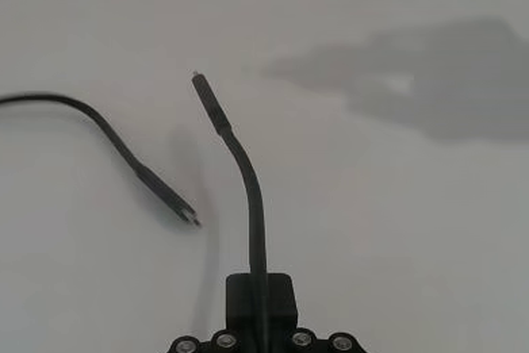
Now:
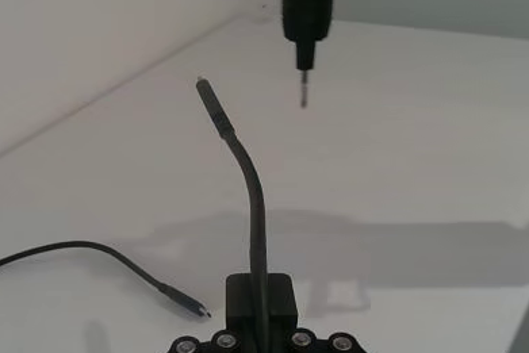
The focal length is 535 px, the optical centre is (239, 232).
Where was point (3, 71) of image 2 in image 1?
out of view
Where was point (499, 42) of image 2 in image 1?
out of view
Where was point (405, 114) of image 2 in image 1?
out of view
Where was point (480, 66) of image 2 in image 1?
out of view
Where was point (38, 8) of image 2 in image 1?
out of view
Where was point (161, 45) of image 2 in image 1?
out of view
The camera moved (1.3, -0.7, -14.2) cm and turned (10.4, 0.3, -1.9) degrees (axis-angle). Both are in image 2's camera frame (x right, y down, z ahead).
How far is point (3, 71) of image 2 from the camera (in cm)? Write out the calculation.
Same point in image 1: out of view, so can't triangulate
Estimated depth: about 52.6 cm
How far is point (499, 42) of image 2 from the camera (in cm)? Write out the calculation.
Same point in image 1: out of view, so can't triangulate
Estimated depth: about 65.0 cm
